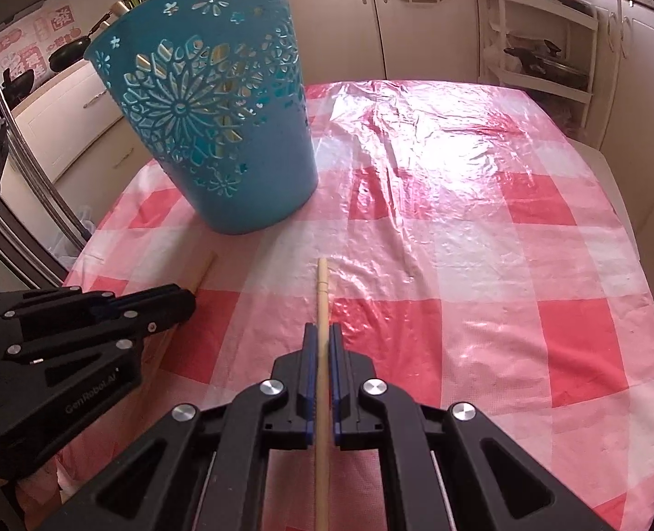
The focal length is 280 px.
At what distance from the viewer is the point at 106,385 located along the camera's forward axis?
0.229ft

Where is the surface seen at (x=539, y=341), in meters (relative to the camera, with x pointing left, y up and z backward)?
(-0.101, -0.036, -0.103)

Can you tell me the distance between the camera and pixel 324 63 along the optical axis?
89.6 centimetres

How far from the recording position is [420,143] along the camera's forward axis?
21.5 centimetres

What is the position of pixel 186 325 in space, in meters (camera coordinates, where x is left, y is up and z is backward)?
(0.082, -0.035, -0.149)

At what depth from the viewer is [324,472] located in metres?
0.09

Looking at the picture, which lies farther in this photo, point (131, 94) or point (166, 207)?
point (166, 207)

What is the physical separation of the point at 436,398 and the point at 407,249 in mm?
81

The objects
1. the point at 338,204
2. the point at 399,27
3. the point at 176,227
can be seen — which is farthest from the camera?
the point at 399,27

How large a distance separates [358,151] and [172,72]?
16.3 centimetres

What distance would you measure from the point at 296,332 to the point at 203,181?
0.10m

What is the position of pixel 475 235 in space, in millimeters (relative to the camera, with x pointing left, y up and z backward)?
(-87, 17, -149)

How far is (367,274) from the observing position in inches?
5.86

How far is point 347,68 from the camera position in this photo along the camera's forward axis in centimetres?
89.5

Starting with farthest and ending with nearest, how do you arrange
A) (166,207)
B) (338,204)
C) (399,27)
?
1. (399,27)
2. (166,207)
3. (338,204)

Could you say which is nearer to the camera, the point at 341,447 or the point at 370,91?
the point at 341,447

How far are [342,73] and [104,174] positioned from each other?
1083 millimetres

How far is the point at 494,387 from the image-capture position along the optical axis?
0.320 ft

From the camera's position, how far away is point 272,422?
68 mm

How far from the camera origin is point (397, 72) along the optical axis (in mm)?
860

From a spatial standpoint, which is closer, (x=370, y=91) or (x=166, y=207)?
(x=166, y=207)

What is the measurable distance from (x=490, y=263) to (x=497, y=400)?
74 mm
